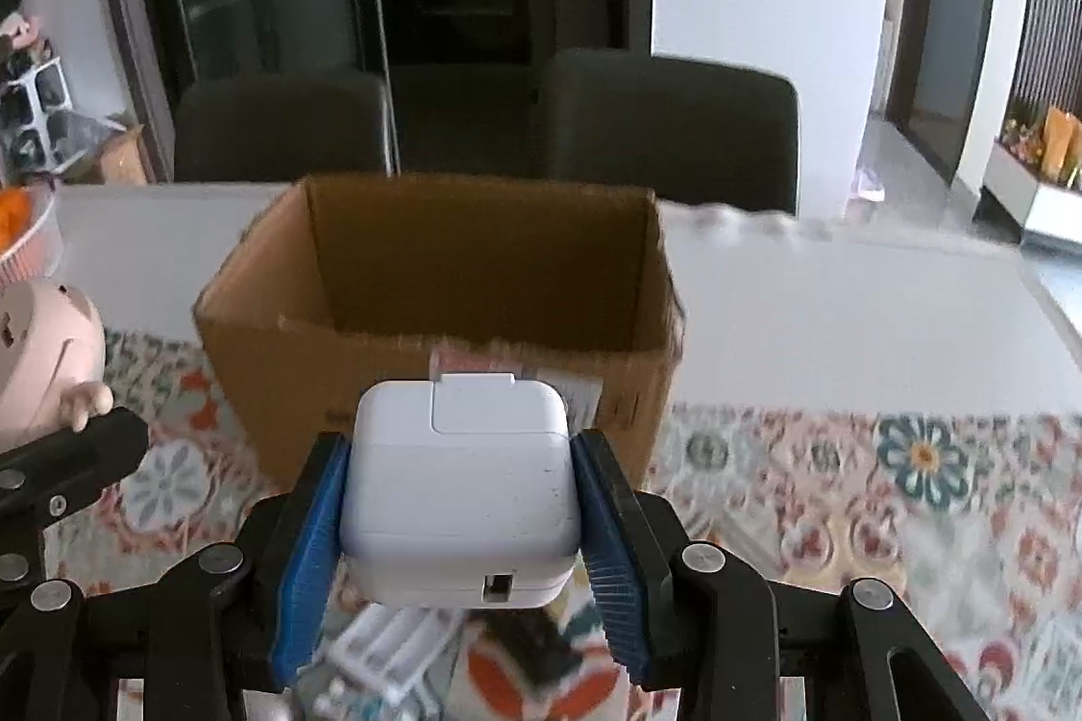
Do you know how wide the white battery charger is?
I'd estimate 4.1 cm.
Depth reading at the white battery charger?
Approximately 10.0 cm.
